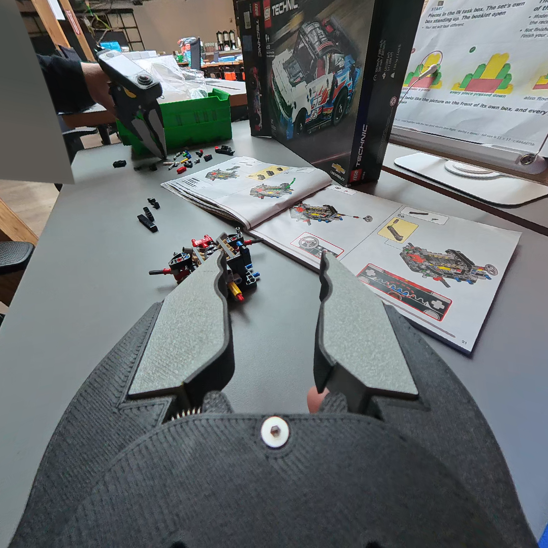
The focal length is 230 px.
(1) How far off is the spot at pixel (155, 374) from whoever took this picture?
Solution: About 6.5 cm.
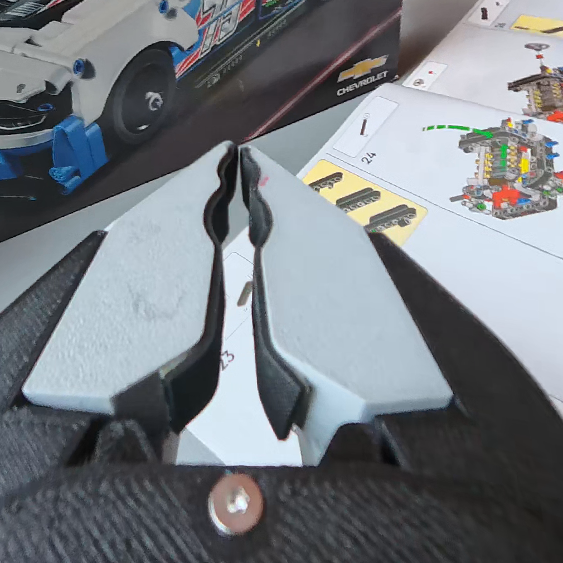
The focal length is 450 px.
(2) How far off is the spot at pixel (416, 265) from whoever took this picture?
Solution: About 9.1 cm.
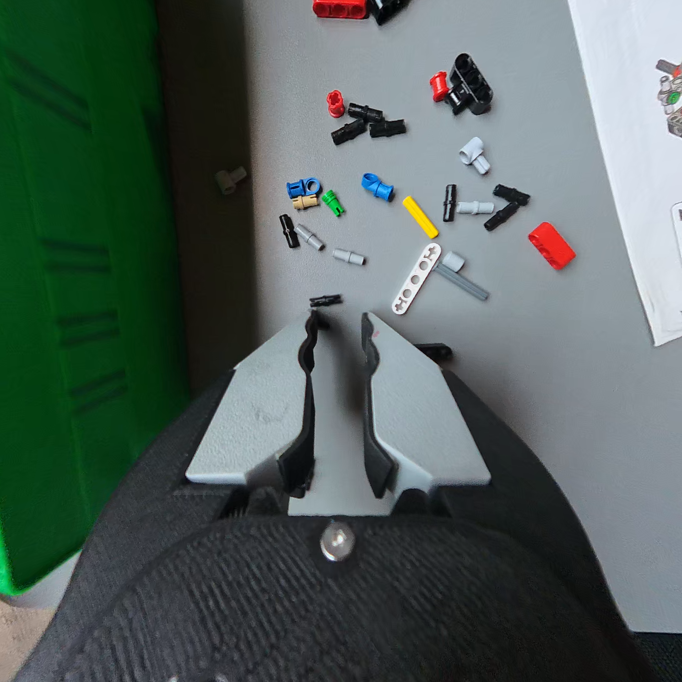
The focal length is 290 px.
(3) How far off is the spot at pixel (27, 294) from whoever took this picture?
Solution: About 7.7 cm.
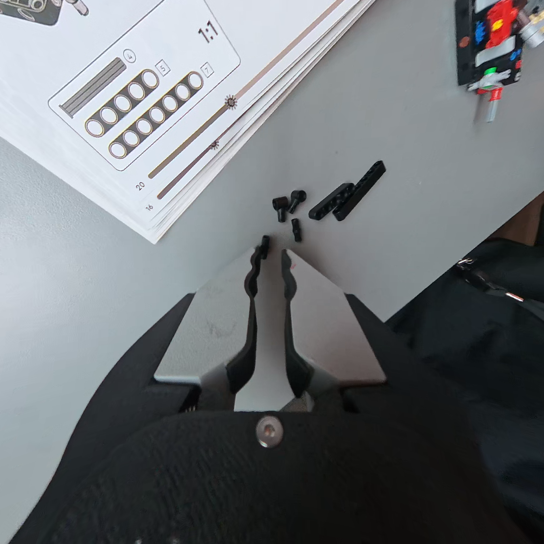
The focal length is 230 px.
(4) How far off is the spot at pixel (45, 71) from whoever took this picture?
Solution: About 8.8 cm.
